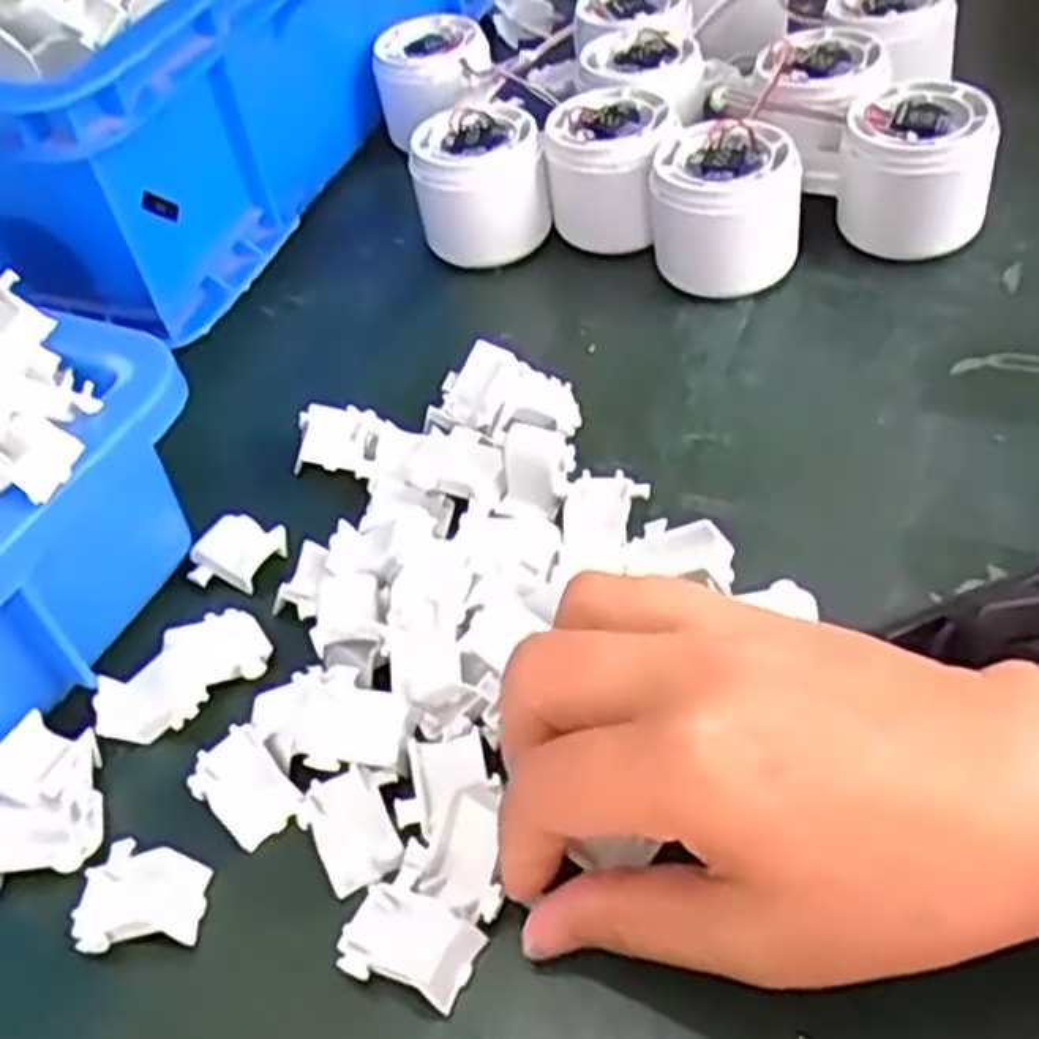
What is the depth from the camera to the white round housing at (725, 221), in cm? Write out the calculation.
Edge pixels: (726, 119), (726, 300)
Real span across the view ~ 7.4 cm
Span in the image = 300 - 119 = 181 px
Focal length ~ 1090 px
Depth = focal length * real span / span in the image = 1090 * 7.4 / 181 = 44.6 cm
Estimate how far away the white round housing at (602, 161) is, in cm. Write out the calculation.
Edge pixels: (611, 87), (611, 256)
Real span across the view ~ 7.4 cm
Span in the image = 256 - 87 = 169 px
Depth = focal length * real span / span in the image = 1090 * 7.4 / 169 = 47.7 cm
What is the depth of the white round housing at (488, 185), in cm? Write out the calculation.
Edge pixels: (479, 101), (479, 269)
Real span across the view ~ 7.5 cm
Span in the image = 269 - 101 = 168 px
Depth = focal length * real span / span in the image = 1090 * 7.5 / 168 = 48.7 cm
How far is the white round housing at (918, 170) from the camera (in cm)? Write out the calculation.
Edge pixels: (918, 80), (918, 261)
Real span across the view ~ 7.4 cm
Span in the image = 261 - 80 = 181 px
Depth = focal length * real span / span in the image = 1090 * 7.4 / 181 = 44.6 cm
